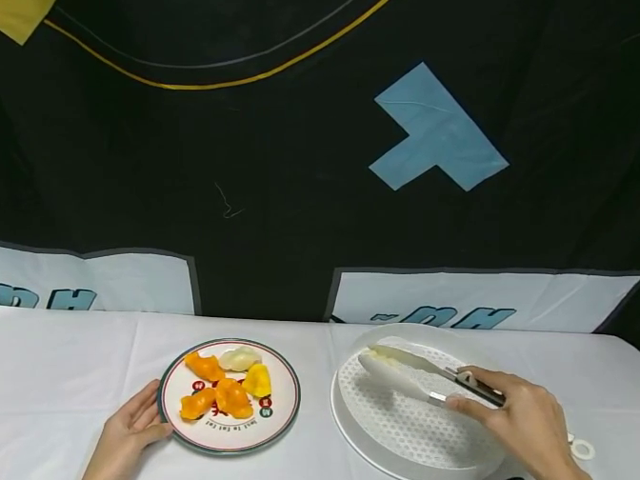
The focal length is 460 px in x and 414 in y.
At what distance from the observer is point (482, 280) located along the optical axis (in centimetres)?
67.2

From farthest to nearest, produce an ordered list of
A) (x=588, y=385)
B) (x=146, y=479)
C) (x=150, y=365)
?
(x=588, y=385), (x=150, y=365), (x=146, y=479)

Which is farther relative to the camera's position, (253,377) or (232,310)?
(232,310)

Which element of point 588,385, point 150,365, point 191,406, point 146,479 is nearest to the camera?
point 146,479

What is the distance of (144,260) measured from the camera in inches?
23.43

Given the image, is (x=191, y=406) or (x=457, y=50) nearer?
(x=457, y=50)

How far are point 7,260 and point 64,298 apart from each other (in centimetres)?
10.2

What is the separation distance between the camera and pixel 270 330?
68.5 cm

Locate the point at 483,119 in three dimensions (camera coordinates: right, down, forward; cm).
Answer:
(15.8, -13.1, 48.1)

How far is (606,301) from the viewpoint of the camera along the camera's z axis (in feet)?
2.338

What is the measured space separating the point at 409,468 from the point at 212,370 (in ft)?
0.881

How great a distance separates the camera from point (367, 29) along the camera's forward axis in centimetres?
40.9

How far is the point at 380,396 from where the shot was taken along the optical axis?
0.611 meters

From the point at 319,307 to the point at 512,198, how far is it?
11.67 inches

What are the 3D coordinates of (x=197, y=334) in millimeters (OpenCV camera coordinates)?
(-180, 154, 656)

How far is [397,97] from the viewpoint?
453mm

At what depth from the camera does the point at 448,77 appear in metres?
0.443

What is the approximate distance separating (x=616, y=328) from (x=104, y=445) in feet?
2.432

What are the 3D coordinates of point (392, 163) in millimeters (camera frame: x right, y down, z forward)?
(75, -90, 505)

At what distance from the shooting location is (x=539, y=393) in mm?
466

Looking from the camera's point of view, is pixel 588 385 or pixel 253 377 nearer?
pixel 253 377

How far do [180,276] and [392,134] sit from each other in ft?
1.147

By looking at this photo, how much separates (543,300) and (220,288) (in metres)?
0.466
